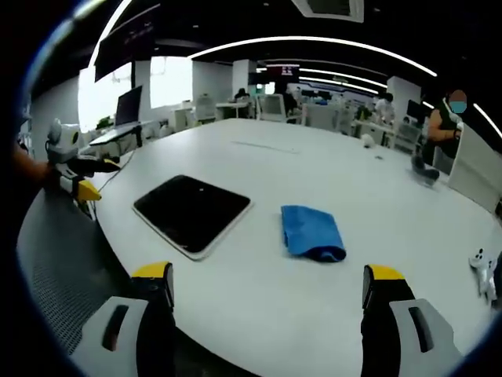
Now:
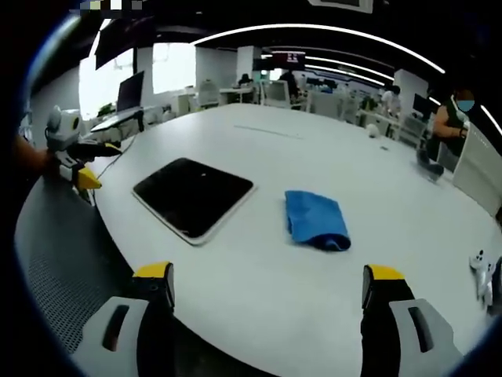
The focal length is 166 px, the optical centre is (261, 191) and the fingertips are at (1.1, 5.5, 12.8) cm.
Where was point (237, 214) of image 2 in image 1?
[235, 229]
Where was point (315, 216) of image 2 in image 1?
[310, 229]
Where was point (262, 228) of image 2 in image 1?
[259, 242]
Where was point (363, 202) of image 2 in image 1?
[358, 213]
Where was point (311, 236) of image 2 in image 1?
[306, 248]
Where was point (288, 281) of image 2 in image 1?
[284, 292]
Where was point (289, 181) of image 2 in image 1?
[285, 195]
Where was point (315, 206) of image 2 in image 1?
[310, 220]
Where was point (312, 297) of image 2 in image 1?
[308, 306]
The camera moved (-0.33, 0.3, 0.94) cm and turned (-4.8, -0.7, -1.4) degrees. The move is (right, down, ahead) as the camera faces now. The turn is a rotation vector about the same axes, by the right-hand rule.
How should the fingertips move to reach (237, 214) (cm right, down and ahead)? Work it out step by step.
Same point in image 1: (235, 229)
Lens distortion: small
Without the rotation = (235, 229) rotated by (4.8, 0.7, 1.4) degrees = (237, 214)
Shift in x = 237 - 237 = 0 px, too small to triangulate
Estimated depth ≈ 25.1 cm
Right of the camera = (x - centre x) * depth / focal length = (237 - 261) * 25.1 / 166 = -3.6 cm
Down from the camera = (y - centre y) * depth / focal length = (214 - 191) * 25.1 / 166 = 3.5 cm
Offset = (right, down, depth) - fingertips = (-3.6, 3.5, 25.1) - (1.1, 5.5, 12.8) = (-4.7, -2.0, 12.3) cm
Between the fingers? no
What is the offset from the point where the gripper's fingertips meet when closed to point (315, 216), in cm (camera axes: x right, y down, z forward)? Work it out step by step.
Same point in image 1: (310, 229)
Lens distortion: small
Without the rotation = (310, 229) rotated by (4.8, 0.7, 1.4) degrees = (311, 216)
Shift in x = 311 - 315 = -4 px, too small to triangulate
Estimated depth ≈ 22.9 cm
Right of the camera ≈ 7.7 cm
Down from the camera ≈ 3.5 cm
Offset = (right, down, depth) - fingertips = (7.7, 3.5, 22.9) - (1.1, 5.5, 12.8) = (6.6, -2.0, 10.1) cm
Between the fingers? no
